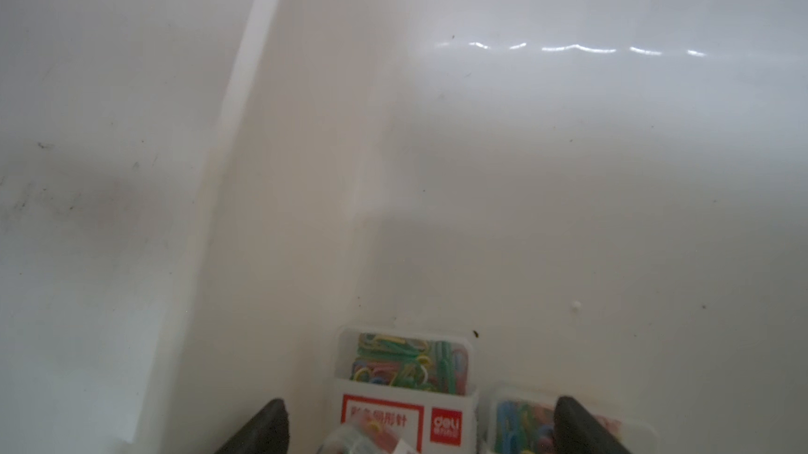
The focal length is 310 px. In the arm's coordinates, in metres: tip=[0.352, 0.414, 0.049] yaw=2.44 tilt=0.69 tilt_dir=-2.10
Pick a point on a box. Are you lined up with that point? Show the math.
Box: at (432, 418)
Going straight down, the gripper lands at: (423, 411)
Offset right in the picture ≈ 0.003 m
Offset up in the picture ≈ -0.002 m
Picture right, in the arm's axes = (cos(yaw), sin(yaw)) = (cos(2.44), sin(2.44)) = (-0.764, 0.645)
Picture up, in the arm's axes = (-sin(yaw), cos(yaw)) = (-0.645, -0.764)
Move = offset right · picture right + offset up · picture up = 0.003 · (-0.764, 0.645) + (-0.002) · (-0.645, -0.764) = (-0.001, 0.003) m
New position = tip + move = (0.352, 0.414) + (-0.001, 0.003) = (0.351, 0.417) m
Length of the move = √((-0.001)² + 0.003²) = 0.003 m
Lined up (within 0.02 m)? 0.003 < 0.02, so yes
